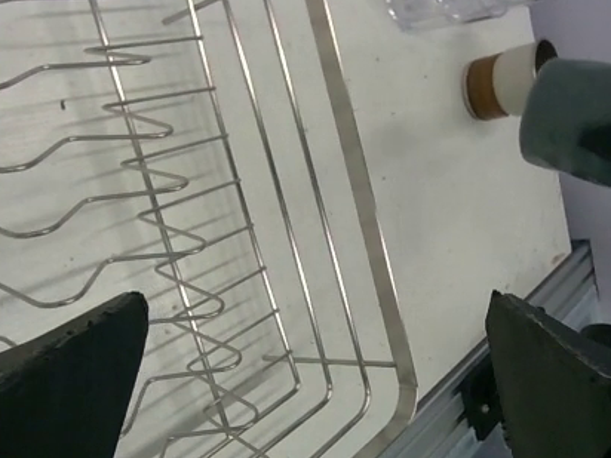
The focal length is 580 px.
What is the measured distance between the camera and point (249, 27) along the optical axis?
41.6 centimetres

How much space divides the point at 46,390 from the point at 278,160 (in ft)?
1.103

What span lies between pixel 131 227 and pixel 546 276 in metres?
0.585

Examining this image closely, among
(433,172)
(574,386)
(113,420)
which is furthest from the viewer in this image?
(433,172)

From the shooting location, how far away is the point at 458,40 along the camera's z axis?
61.5 cm

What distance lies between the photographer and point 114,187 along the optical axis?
0.341 meters

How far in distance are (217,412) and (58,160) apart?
0.184m

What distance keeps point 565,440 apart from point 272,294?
0.330 metres

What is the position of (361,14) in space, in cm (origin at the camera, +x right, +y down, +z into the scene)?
(4.9, -18.8, 50.4)

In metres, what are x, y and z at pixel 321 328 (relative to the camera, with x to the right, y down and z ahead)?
(0.013, 0.077, 0.449)

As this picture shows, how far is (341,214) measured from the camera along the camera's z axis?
47.3 cm

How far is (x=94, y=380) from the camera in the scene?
0.120 metres

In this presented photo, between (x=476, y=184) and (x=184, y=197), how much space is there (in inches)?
14.51

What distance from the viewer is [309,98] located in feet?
1.484

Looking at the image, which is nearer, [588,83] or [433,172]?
[588,83]

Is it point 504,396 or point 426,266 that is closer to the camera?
point 504,396

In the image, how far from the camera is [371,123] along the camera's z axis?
50.6 cm

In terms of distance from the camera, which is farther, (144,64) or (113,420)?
(144,64)

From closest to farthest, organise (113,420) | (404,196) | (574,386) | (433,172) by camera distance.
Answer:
1. (574,386)
2. (113,420)
3. (404,196)
4. (433,172)

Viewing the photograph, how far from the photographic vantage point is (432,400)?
54.4 cm

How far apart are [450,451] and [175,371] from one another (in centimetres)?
32.4

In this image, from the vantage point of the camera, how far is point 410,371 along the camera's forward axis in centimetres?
34.3

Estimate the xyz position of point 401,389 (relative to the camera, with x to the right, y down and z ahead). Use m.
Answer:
(0.059, 0.098, 0.349)
